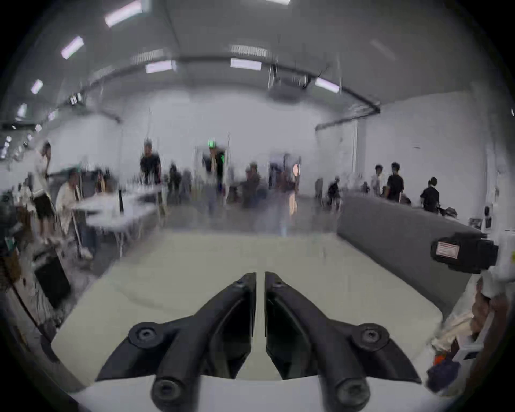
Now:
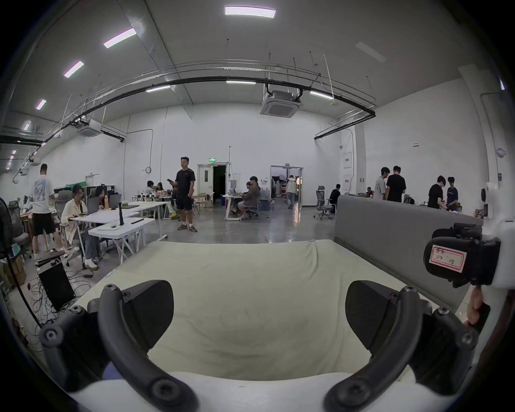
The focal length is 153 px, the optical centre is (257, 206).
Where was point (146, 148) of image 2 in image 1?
[143, 131]
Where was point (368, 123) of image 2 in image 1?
[371, 119]
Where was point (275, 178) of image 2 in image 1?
[272, 166]
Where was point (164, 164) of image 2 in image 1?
[160, 147]
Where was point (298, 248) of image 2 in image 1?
[304, 241]
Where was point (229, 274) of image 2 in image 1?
[238, 267]
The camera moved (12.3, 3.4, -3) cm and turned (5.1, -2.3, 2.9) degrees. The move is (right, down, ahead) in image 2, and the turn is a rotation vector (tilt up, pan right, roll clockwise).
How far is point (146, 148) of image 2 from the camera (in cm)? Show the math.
Match in image 1: (143, 131)
Lens distortion: too large to triangulate
Depth by eye ~ 614.7 cm
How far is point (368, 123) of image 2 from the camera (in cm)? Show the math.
Match in image 1: (371, 119)
Lens distortion: too large to triangulate
Depth by eye ~ 578.1 cm
